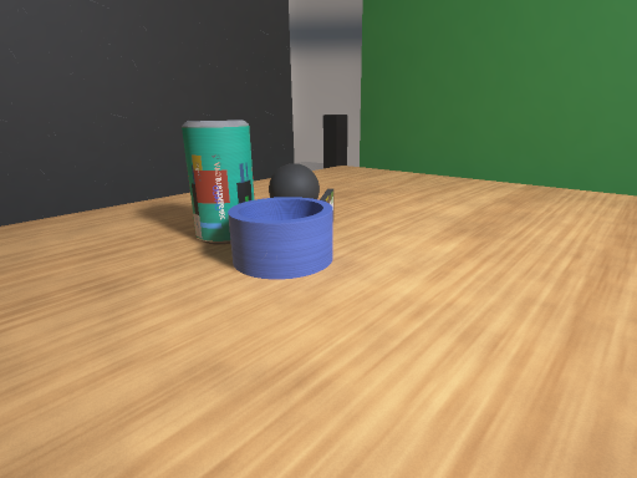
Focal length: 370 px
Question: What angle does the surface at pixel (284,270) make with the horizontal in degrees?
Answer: 90

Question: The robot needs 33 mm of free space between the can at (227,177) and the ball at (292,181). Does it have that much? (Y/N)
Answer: Y

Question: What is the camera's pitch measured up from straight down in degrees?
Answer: 71

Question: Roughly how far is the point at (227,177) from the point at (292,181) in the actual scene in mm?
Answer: 108

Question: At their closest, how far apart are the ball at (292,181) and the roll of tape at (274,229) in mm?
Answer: 78

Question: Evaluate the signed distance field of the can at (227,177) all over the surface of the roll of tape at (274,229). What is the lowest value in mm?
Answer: 19

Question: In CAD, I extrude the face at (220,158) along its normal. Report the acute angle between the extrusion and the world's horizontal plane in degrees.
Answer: 0

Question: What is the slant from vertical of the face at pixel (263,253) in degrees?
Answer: 0

